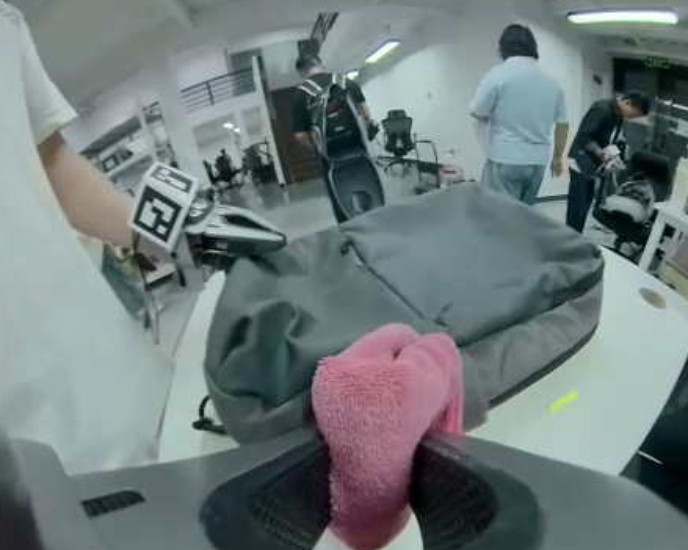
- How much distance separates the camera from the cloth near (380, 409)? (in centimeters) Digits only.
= 6.4
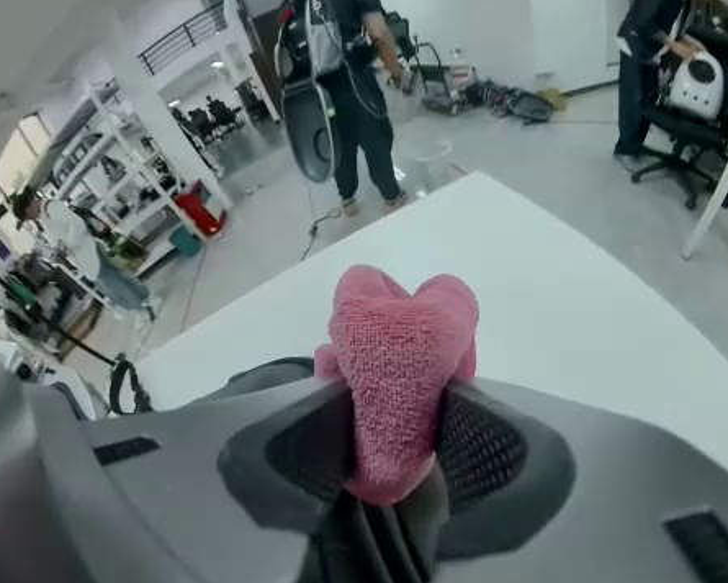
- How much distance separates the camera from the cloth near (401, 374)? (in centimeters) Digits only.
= 7.8
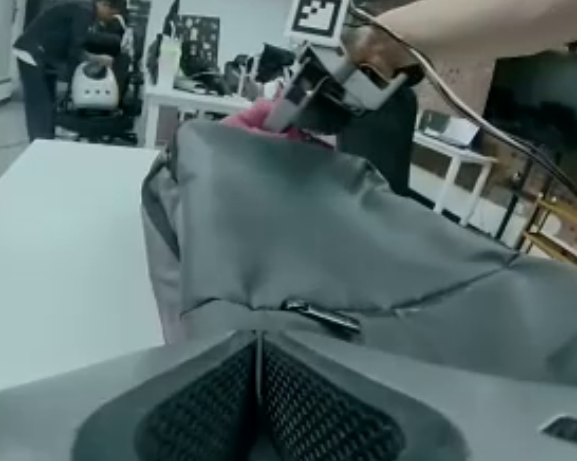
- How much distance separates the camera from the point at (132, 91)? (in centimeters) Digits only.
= 221.5
